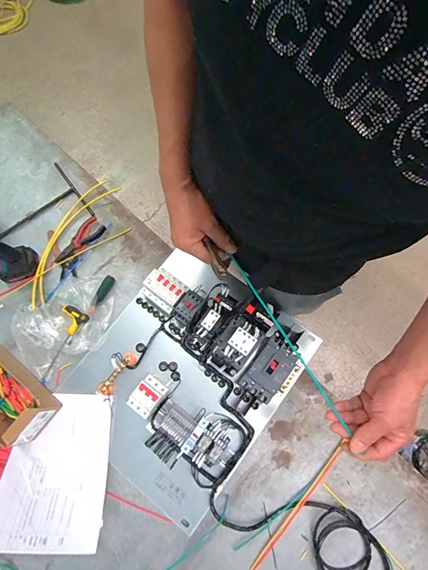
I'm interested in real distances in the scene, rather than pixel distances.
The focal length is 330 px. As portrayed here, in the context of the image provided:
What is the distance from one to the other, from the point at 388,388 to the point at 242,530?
46.5cm

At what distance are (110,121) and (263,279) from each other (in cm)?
150.5

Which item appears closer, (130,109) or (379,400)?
(379,400)

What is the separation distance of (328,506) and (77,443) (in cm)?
55.2

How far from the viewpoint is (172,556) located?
666 millimetres

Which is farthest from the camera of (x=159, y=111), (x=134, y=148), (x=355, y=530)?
(x=134, y=148)

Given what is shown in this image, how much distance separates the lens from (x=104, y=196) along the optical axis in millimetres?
875

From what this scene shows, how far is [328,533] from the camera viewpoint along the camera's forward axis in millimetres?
663

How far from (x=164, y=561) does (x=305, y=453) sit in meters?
0.361

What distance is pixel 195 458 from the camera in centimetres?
68.4

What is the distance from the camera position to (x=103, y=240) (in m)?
0.843

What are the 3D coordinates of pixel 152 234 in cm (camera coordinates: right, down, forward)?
(-16.0, -13.2, 85.4)

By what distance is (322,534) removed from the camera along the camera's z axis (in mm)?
663

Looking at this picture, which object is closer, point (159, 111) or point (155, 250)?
point (159, 111)

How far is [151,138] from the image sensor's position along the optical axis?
5.441ft

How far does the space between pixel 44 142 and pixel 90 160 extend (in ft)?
2.326

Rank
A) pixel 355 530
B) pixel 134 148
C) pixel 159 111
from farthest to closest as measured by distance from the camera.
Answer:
pixel 134 148 → pixel 355 530 → pixel 159 111

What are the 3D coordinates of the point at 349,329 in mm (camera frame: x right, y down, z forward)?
(573, 187, 1384)

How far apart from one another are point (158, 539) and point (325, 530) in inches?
13.48

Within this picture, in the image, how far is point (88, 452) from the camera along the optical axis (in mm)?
715

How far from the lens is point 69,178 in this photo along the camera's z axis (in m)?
0.885

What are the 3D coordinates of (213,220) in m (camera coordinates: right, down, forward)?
(0.000, -0.093, 0.475)
